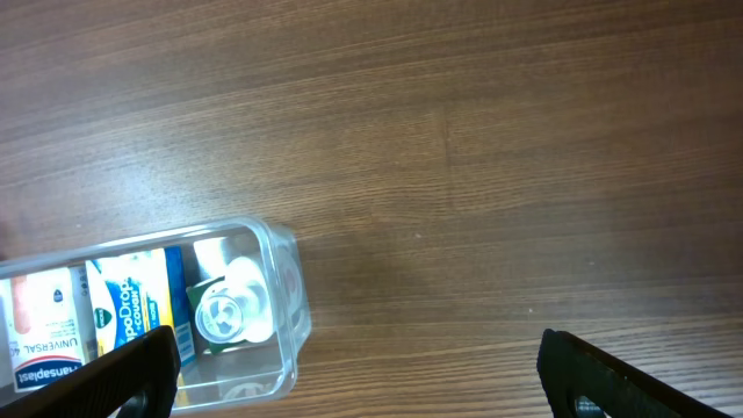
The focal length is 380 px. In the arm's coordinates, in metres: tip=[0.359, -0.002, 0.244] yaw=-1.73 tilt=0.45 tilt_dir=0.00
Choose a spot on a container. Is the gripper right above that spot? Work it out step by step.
Container: at (240, 373)
Spot straight below the gripper: (390, 250)
Gap right in the picture ≈ -0.145 m
Gap up in the picture ≈ -0.123 m
Picture right, in the arm's axes = (cos(yaw), sin(yaw)) = (cos(-1.73), sin(-1.73)) = (-0.159, -0.987)
Picture up, in the arm's axes = (-sin(yaw), cos(yaw)) = (0.987, -0.159)
Move = gap right × picture right + gap up × picture up = -0.145 × (-0.159, -0.987) + (-0.123) × (0.987, -0.159) = (-0.098, 0.163) m
Goal = tip + move = (0.359, -0.002) + (-0.098, 0.163) = (0.261, 0.161) m
Length of the move = √((-0.098)² + 0.163²) = 0.190 m
Lined up (within 0.02 m)? 0.190 ≥ 0.02, so no
